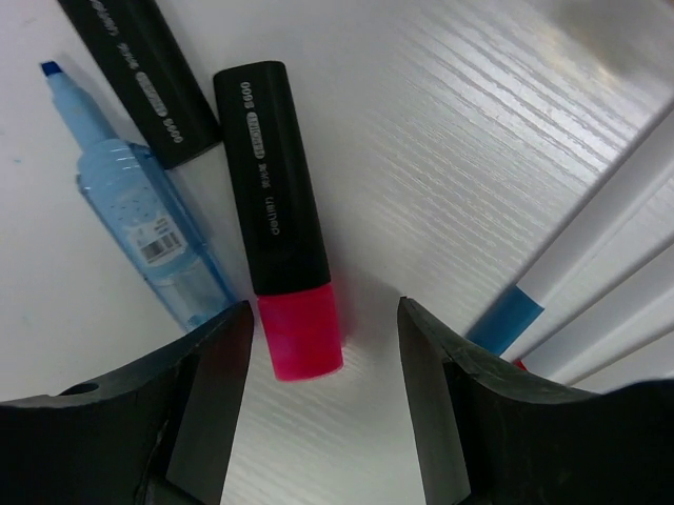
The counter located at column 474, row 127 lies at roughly 13.5 centimeters from the camera.
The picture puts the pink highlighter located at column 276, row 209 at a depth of 13.3 centimeters.
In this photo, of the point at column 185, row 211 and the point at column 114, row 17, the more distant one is the point at column 185, row 211.
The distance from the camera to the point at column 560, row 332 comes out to 15.1 centimeters.
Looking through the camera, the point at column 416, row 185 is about 14.1 centimeters away.
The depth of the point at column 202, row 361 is 9.5 centimeters.
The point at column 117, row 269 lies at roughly 15.7 centimeters from the camera.
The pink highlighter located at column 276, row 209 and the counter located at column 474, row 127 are 7.0 centimeters apart.
